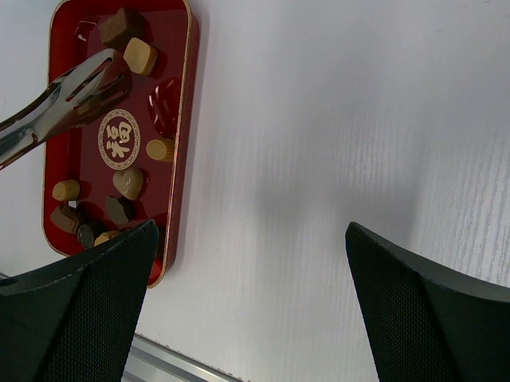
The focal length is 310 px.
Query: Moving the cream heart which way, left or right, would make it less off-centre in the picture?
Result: right
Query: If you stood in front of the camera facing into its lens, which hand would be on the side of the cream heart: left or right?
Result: right
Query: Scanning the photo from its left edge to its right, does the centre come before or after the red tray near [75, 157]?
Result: after
